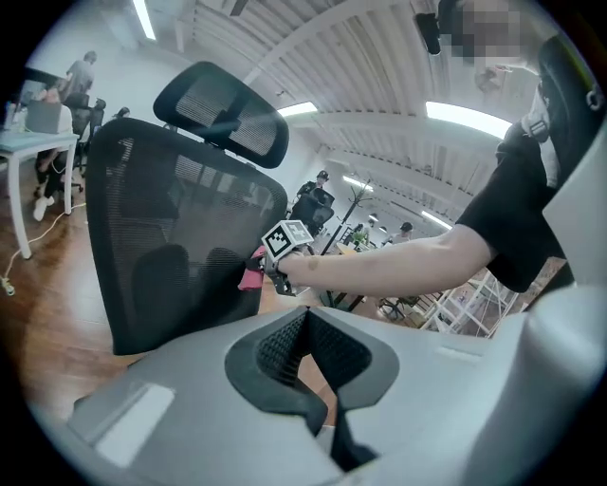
| camera-to-cloth at <251, 277> distance | 35.8 cm |
| deeper object, the surface at <308, 114> vs the backrest at <180, 227> | the surface at <308, 114> |
| camera range to the surface at <270, 240> | 30.2 cm |
